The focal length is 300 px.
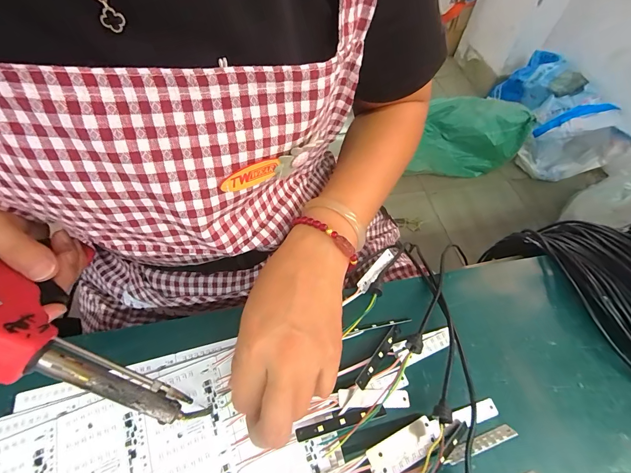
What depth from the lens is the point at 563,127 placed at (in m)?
1.147

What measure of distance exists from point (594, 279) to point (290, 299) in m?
0.291

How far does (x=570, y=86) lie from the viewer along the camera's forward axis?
1226 mm

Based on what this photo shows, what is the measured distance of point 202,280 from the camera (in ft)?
1.095

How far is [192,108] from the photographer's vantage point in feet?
0.535

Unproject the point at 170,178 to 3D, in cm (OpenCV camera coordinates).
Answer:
(-8.3, -3.3, 17.3)

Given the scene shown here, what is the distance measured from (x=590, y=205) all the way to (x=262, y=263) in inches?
53.08

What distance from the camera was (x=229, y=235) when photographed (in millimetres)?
221

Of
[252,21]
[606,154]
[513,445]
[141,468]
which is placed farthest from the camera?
[606,154]

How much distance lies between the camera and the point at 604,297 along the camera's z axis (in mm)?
276

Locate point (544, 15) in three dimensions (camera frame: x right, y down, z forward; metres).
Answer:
(0.993, -0.958, 1.319)

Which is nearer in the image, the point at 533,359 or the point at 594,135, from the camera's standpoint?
the point at 533,359

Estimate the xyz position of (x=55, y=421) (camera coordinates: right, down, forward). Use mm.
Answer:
(-187, 133, 217)

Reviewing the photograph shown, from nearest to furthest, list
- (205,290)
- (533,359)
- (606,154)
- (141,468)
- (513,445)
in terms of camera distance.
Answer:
1. (141,468)
2. (513,445)
3. (533,359)
4. (205,290)
5. (606,154)

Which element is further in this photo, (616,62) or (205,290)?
(616,62)

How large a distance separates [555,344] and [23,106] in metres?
0.409

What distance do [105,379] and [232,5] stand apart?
21.9 centimetres

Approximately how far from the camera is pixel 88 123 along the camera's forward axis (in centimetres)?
14.8

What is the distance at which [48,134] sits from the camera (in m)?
0.151

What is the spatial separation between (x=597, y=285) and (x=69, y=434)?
1.474 feet

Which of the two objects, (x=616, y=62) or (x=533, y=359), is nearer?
(x=533, y=359)

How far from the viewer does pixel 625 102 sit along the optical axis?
1243mm

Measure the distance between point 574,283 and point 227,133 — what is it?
334 millimetres
